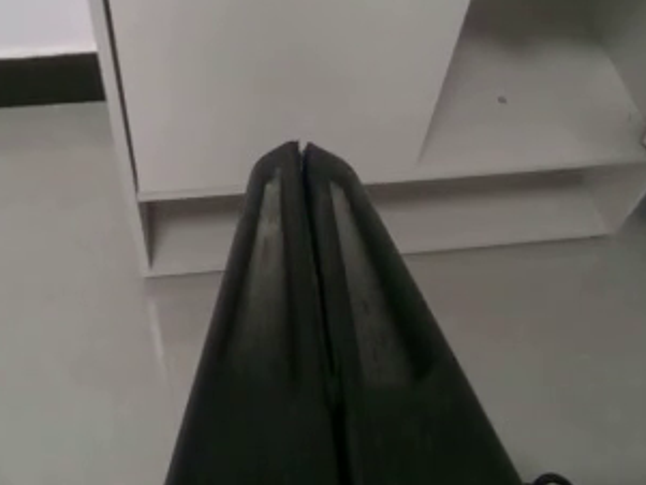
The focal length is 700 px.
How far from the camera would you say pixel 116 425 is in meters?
0.610

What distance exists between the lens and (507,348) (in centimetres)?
70.4

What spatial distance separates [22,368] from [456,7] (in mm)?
478

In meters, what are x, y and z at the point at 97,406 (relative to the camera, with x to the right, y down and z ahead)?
(-0.202, 0.146, 0.614)

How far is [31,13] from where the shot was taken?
0.678 meters

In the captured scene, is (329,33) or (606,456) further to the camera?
(606,456)

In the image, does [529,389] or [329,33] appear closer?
[329,33]

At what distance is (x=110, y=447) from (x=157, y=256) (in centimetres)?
18.1

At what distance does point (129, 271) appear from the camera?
68.3 centimetres

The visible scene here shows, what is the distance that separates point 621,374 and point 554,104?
0.265 m

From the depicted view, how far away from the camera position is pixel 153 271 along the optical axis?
0.668m

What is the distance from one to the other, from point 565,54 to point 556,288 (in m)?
0.234

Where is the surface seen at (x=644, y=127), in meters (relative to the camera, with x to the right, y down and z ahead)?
(0.293, -0.107, 0.673)

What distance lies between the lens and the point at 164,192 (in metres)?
0.568

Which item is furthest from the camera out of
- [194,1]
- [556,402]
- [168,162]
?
[556,402]

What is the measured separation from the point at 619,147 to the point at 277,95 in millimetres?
338

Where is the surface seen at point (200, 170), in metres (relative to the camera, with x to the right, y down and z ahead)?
(-0.099, -0.058, 0.554)

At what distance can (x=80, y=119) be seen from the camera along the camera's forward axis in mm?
752

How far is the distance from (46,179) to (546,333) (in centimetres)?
53.4

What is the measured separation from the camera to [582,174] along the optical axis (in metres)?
0.792

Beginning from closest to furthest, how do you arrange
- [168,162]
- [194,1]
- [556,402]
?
[194,1], [168,162], [556,402]

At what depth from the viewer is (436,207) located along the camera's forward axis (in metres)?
0.753
